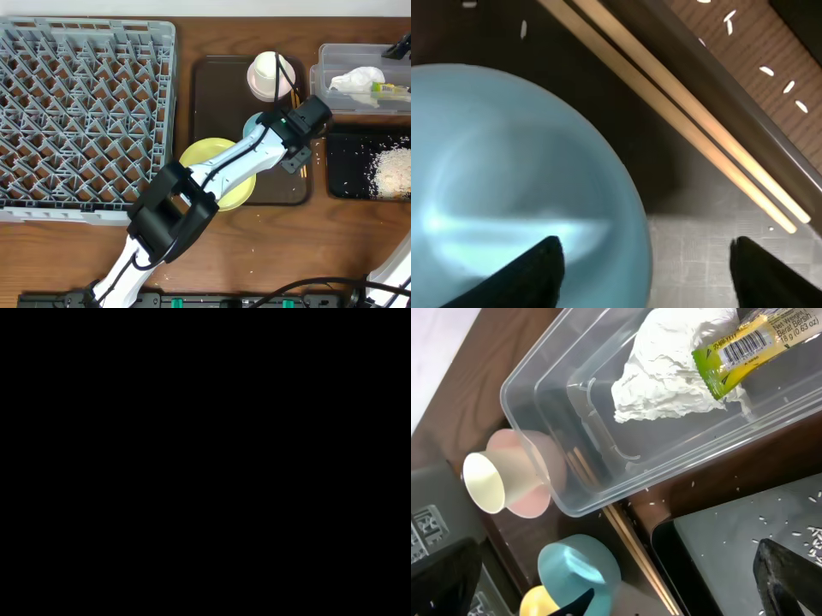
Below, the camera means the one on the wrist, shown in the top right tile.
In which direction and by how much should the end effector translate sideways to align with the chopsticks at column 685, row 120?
Roughly 1.9 centimetres right.
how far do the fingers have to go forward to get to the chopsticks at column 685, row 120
Approx. 4.6 centimetres.
